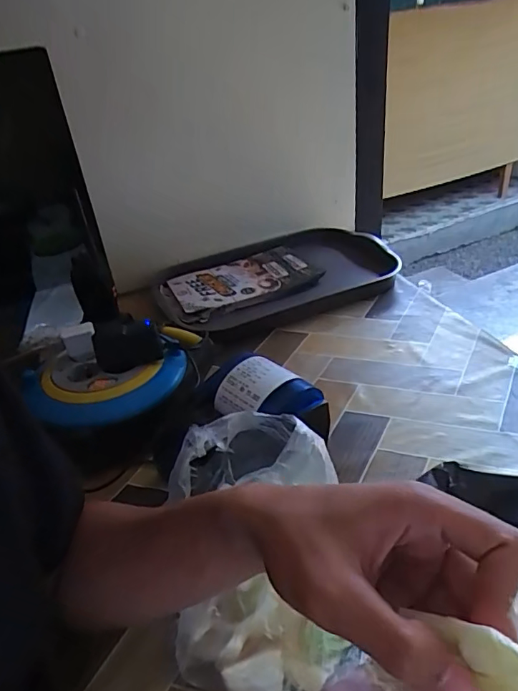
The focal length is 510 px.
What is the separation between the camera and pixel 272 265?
2.954 feet

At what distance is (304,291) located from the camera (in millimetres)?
825

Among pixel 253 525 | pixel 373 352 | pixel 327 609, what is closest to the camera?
pixel 327 609

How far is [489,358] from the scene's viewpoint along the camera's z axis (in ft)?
2.150

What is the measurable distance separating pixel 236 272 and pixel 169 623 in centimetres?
61.1

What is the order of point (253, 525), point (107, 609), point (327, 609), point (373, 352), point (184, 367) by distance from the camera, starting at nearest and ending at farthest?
point (327, 609) → point (253, 525) → point (107, 609) → point (184, 367) → point (373, 352)

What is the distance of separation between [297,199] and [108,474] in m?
0.616

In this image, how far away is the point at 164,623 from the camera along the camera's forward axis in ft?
1.248

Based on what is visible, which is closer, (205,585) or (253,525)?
(253,525)

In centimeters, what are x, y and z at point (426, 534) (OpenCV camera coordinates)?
(7.1, 8.0, 21.3)

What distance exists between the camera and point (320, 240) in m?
0.996

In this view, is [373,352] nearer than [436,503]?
No

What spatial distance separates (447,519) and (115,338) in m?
0.424

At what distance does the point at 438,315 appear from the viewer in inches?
29.63

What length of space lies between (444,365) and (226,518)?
0.468m

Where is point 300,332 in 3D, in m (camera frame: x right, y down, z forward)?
(0.060, -0.019, 0.737)

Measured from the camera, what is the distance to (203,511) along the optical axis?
0.941 ft

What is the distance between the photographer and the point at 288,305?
78.9 centimetres

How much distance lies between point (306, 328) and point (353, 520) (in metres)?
0.535

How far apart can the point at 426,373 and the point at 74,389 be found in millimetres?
422

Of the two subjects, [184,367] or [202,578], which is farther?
[184,367]

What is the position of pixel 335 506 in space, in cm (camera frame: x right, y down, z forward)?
(3.4, 7.2, 22.6)

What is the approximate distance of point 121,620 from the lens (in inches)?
13.10
